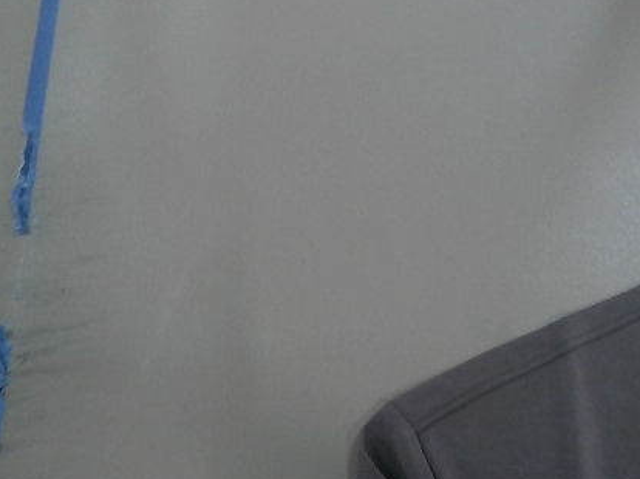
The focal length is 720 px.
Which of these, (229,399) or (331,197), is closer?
(229,399)

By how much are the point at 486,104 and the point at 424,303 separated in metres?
0.111

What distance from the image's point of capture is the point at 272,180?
353 mm

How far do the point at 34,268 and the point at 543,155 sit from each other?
24.7 centimetres

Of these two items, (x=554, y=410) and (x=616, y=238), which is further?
(x=616, y=238)

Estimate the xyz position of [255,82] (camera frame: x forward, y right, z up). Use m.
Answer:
(0.376, -0.032, 0.079)

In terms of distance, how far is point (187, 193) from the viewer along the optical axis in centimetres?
35.3

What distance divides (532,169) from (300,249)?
0.389 ft

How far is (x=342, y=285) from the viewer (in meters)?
0.329

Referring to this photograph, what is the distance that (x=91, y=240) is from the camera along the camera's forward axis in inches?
13.63

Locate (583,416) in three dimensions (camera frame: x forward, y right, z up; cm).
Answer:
(29.5, 11.2, -7.5)

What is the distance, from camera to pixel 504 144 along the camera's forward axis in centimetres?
35.2

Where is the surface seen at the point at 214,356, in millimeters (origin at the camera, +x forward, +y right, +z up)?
(320, -47, -52)

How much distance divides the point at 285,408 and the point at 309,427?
0.014 metres

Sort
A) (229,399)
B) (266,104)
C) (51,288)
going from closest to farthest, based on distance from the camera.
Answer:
(229,399) < (51,288) < (266,104)

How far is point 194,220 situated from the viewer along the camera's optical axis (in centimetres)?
34.7

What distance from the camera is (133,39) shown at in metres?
0.391

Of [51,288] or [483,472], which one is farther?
[51,288]

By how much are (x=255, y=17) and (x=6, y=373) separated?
216 mm

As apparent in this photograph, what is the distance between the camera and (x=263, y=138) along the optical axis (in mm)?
363

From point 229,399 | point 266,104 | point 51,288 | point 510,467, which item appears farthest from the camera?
point 266,104

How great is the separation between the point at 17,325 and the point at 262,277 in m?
0.111

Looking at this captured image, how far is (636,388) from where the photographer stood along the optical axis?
0.979 ft
